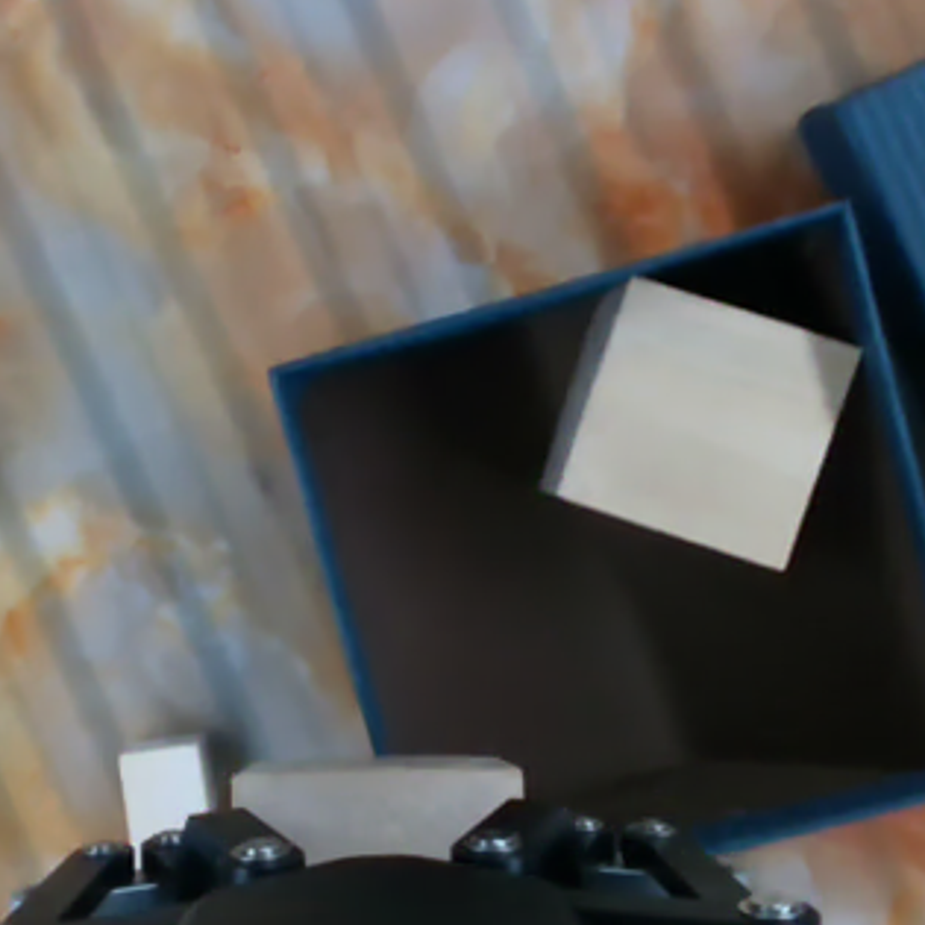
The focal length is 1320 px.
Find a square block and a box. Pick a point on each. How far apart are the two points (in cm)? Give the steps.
Square block: pixel (712, 383), depth ≈ 33.3 cm
Box: pixel (712, 691), depth ≈ 39.7 cm
Gap in the image plane ≈ 8.9 cm
Depth gap = 39.7 - 33.3 = 6.4 cm
Distance = √(gap in the image plane² + depth gap²) = √(8.9² + 6.4²) = 11.0 cm
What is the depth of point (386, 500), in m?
0.40
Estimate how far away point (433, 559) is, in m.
0.40
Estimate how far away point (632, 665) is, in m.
0.40
